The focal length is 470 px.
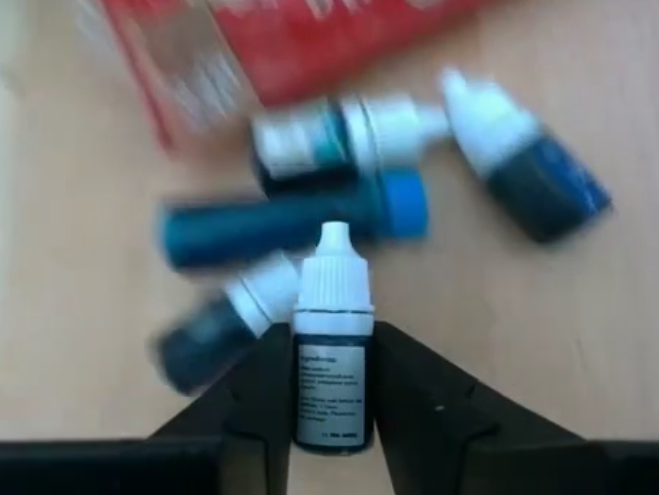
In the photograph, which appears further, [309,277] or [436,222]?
[436,222]

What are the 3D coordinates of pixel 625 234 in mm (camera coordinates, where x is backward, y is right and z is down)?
(-125, 74, -3)

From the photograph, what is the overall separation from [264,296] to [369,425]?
0.036 m

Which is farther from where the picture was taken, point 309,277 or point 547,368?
point 547,368

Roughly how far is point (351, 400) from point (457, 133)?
2.72 inches

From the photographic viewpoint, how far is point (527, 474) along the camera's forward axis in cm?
4.8

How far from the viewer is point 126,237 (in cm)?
12.9

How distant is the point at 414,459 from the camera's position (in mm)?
76

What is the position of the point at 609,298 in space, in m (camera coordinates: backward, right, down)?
(-0.123, 0.069, 0.013)

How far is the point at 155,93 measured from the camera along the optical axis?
0.386ft

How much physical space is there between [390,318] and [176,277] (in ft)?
0.194

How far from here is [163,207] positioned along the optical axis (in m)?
0.130

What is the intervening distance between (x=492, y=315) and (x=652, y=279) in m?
0.040

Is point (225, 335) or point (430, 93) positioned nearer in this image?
point (225, 335)

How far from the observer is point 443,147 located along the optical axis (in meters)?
0.129

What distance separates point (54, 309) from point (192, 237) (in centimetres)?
5.3

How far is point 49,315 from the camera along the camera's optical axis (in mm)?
126

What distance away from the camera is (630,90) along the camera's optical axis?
13.1 cm

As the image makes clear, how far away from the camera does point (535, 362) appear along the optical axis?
121 mm

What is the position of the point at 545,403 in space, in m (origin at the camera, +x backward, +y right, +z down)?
(-0.119, 0.053, 0.038)

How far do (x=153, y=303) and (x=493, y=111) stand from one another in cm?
10.0
